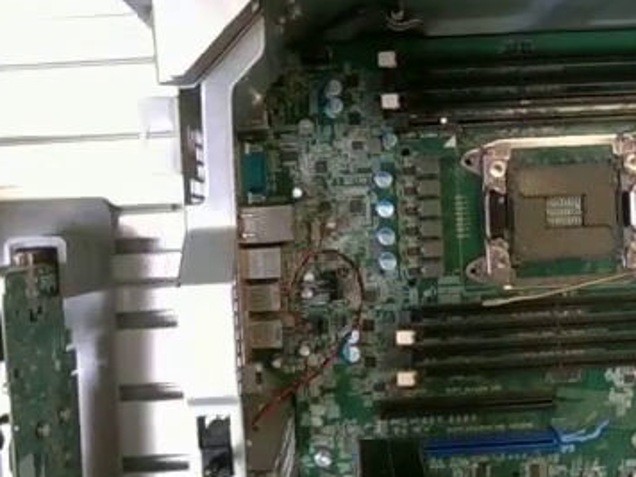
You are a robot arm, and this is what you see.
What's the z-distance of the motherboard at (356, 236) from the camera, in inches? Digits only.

14

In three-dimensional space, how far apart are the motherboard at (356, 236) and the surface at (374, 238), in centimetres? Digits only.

1

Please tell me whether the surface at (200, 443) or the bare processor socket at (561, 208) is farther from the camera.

bare processor socket at (561, 208)

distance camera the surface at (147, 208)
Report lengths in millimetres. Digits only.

381

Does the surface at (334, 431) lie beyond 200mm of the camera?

yep

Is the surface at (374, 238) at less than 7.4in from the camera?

nope

